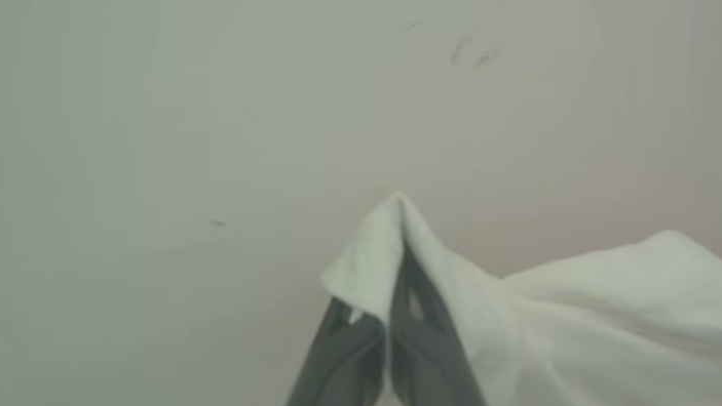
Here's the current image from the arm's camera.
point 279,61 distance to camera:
22.5 centimeters
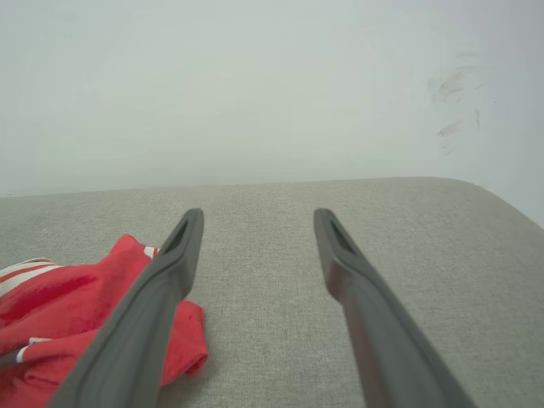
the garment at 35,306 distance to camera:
16.6 centimeters
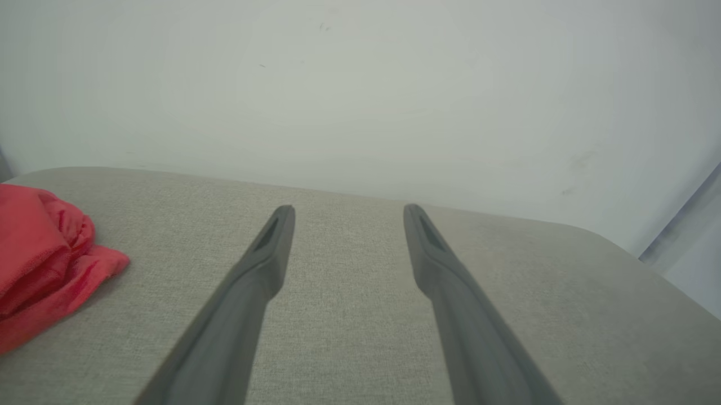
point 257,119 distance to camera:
58.2 centimeters
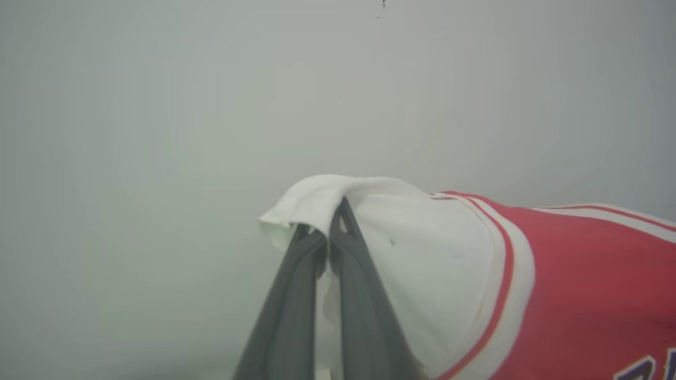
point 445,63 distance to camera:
41.2 centimeters
